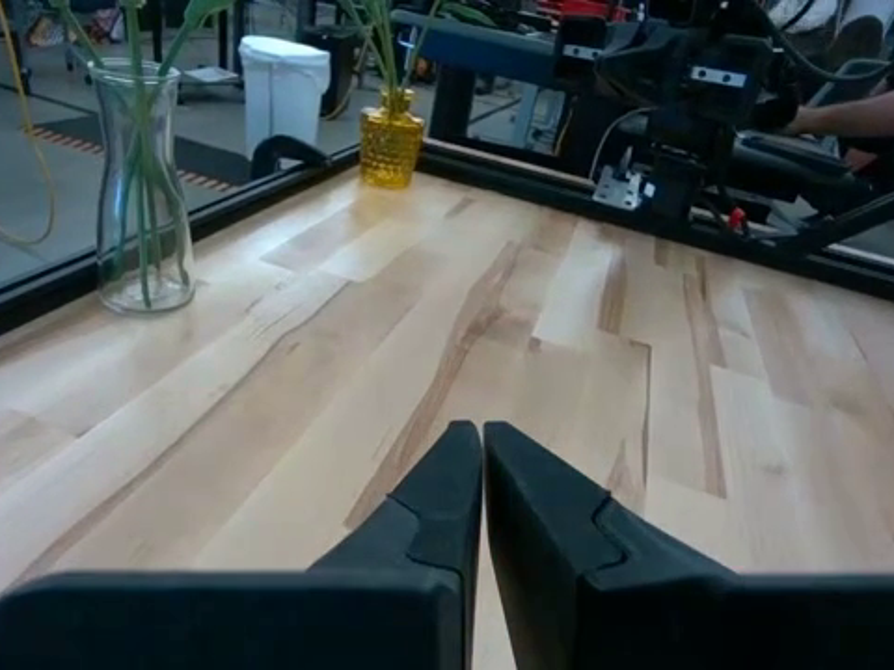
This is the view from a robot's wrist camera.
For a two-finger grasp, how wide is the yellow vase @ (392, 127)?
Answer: 7 cm
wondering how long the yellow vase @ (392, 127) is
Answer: 10 cm
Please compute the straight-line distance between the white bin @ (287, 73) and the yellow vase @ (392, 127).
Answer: 275 cm
